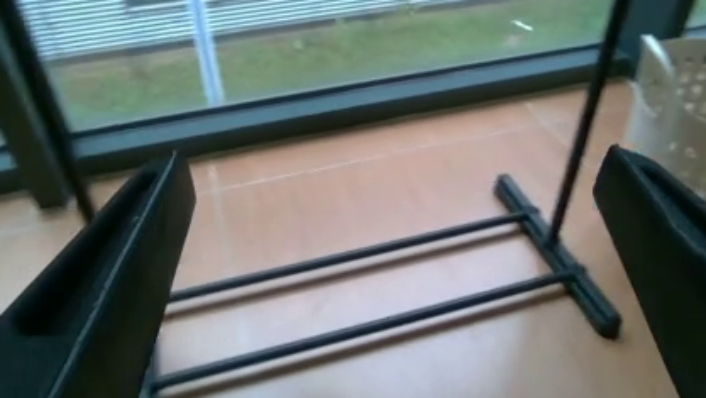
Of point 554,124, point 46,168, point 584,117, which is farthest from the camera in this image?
point 554,124

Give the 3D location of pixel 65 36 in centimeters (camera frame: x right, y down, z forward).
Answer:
(-59.5, -33.7, 113.9)

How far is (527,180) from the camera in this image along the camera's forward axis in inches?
47.40

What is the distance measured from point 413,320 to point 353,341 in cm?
10.5

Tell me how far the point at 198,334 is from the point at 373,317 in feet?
0.956

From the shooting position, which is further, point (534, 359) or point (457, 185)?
point (457, 185)

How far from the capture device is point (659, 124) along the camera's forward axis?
2.823 feet

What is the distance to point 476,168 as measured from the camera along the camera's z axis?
1.234 meters

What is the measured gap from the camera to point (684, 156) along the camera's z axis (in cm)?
84.9

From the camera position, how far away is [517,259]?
1028 mm

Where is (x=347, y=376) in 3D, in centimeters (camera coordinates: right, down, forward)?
(-0.7, 27.0, 84.5)

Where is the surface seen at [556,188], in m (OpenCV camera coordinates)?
(0.438, -0.022, 1.183)

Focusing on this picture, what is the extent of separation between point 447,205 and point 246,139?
48.6 centimetres

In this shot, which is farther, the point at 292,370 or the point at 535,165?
the point at 535,165

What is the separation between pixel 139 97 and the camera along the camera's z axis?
125.3 cm

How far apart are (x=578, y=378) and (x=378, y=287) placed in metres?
0.352

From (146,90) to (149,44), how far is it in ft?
0.350

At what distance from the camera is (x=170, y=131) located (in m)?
1.243

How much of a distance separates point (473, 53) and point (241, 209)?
726 millimetres

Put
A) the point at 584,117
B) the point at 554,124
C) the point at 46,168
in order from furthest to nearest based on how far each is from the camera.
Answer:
the point at 554,124 → the point at 46,168 → the point at 584,117

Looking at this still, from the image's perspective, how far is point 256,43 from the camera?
4.132 ft

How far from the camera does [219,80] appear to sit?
1.285 meters

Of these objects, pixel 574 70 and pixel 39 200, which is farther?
pixel 574 70
